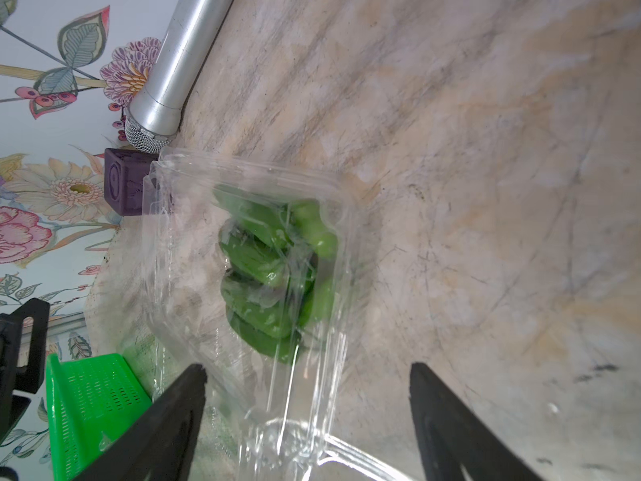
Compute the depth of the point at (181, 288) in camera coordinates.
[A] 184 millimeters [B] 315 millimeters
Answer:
B
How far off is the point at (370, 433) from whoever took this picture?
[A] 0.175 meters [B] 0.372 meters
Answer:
A
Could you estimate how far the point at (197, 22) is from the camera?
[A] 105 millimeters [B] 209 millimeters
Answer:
B
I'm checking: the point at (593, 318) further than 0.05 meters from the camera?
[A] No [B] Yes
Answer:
B
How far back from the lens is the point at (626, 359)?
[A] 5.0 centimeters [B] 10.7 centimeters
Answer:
B
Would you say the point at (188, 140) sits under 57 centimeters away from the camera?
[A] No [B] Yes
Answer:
B
